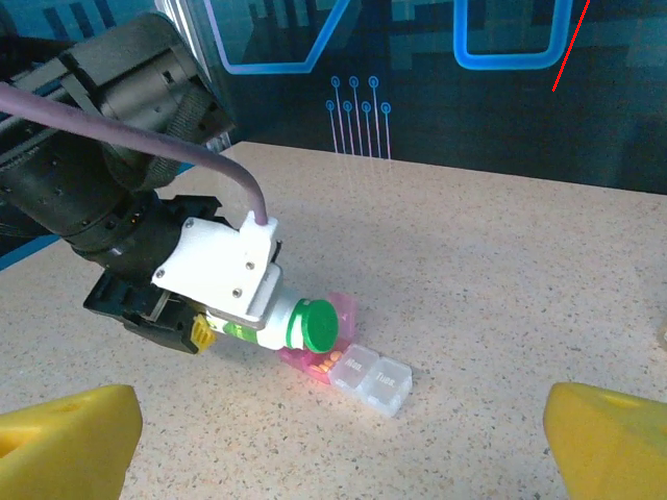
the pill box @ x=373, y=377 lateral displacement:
1.1in right
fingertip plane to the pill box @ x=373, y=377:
6.7in
